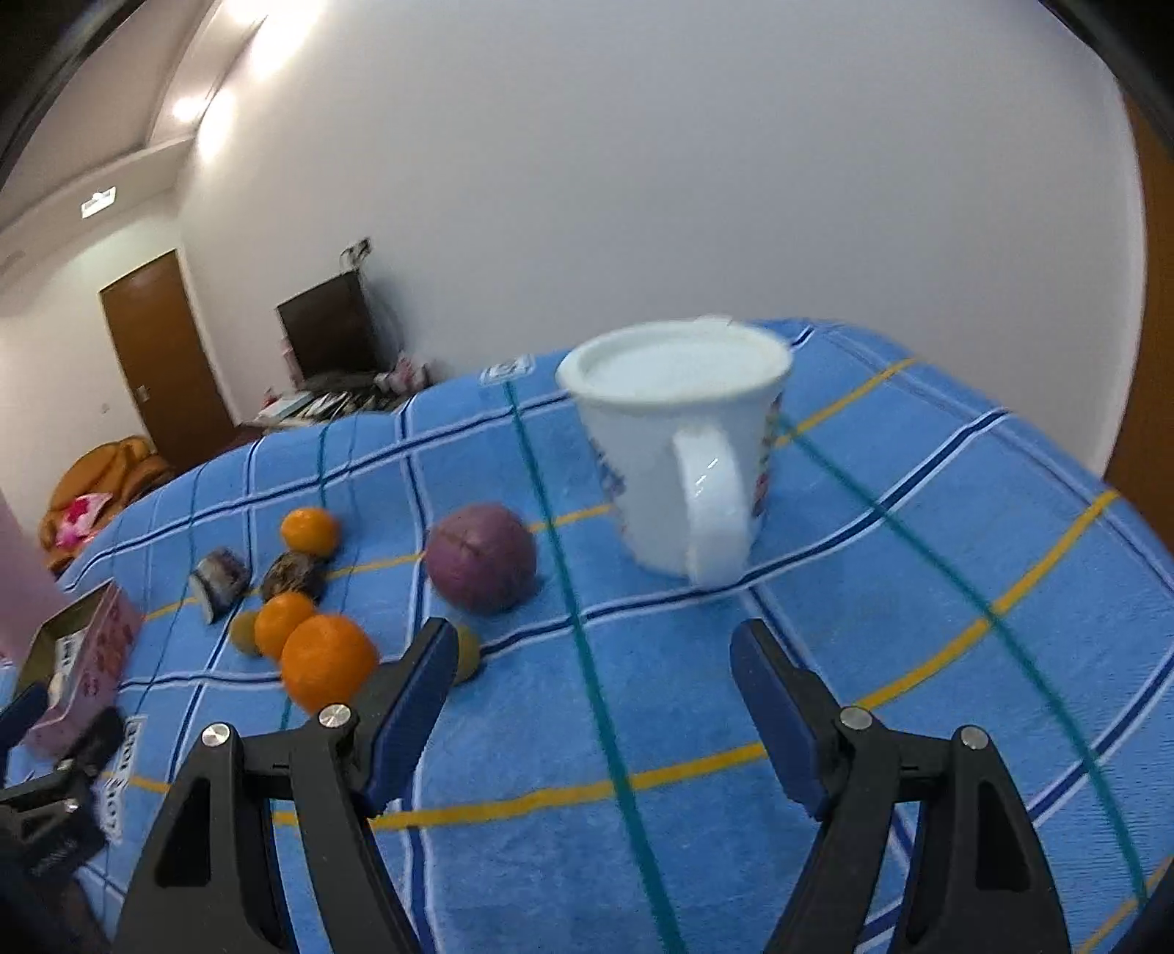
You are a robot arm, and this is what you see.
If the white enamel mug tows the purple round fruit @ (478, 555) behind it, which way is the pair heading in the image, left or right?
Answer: Right.
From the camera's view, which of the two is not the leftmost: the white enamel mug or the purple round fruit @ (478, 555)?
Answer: The white enamel mug.
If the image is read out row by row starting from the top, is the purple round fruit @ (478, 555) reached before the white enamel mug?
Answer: No.
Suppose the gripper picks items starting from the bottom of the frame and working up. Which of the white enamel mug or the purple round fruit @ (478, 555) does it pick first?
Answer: The purple round fruit.
